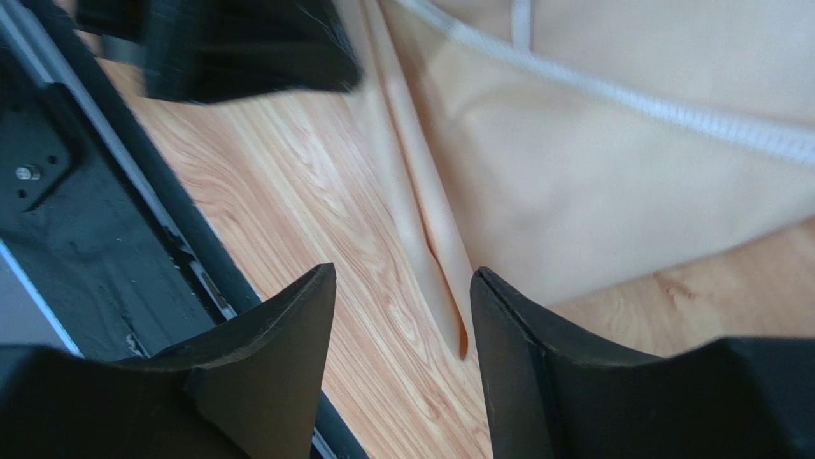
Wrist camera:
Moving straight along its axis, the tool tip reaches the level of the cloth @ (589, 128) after 3.0 in.
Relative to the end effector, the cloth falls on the right.
